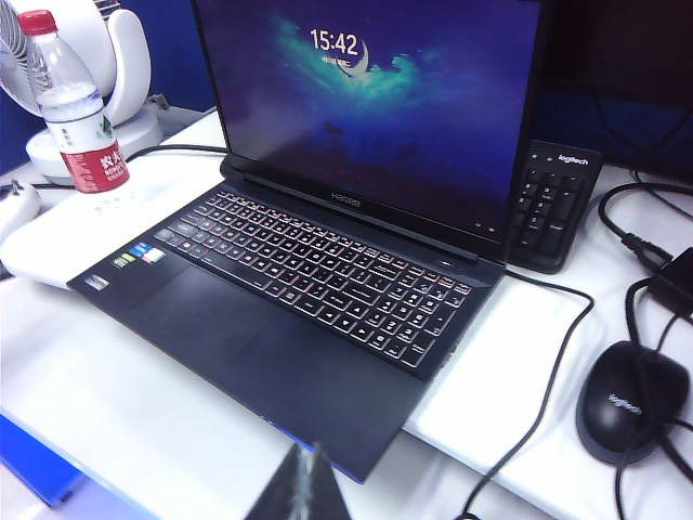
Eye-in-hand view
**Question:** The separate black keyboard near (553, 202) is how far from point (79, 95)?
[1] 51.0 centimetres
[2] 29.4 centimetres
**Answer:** 1

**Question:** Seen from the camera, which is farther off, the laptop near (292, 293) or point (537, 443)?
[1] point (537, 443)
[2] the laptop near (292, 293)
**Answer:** 2

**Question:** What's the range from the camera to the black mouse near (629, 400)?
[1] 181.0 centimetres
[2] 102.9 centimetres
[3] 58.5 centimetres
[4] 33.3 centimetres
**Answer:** 4

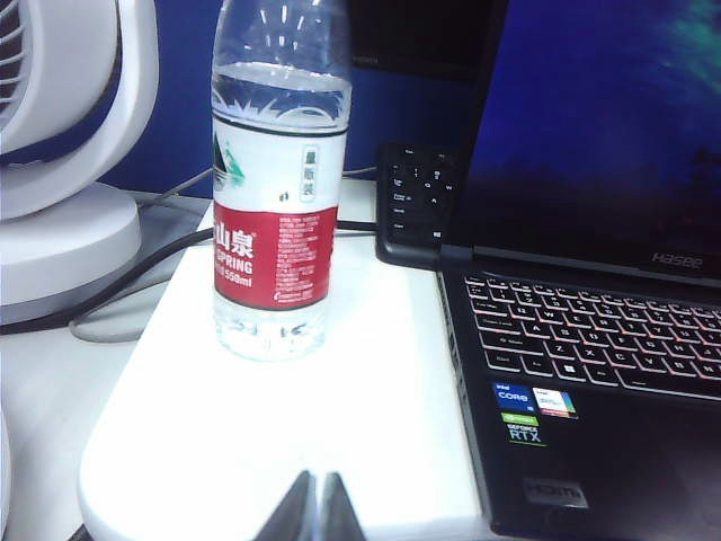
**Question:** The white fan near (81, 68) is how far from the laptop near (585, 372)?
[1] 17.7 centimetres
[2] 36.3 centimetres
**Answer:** 2

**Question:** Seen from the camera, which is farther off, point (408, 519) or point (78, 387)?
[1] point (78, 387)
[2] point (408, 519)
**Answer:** 1

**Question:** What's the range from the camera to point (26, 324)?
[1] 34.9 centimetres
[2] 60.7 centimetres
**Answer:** 1

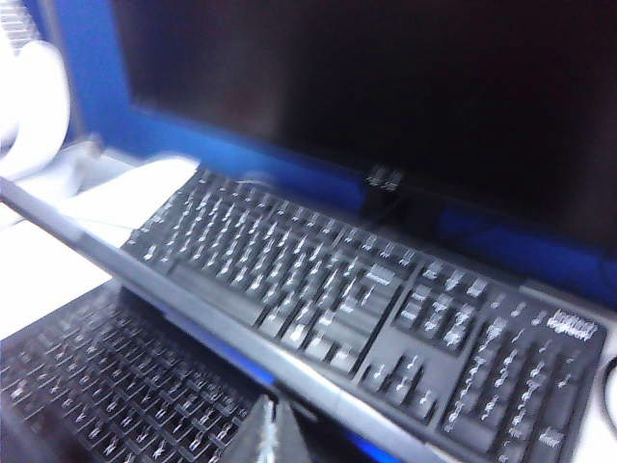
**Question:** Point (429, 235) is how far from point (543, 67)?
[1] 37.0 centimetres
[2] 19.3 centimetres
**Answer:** 2

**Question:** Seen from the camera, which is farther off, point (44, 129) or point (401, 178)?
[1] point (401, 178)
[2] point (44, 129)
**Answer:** 2

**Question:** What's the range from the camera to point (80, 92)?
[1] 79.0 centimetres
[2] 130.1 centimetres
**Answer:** 1

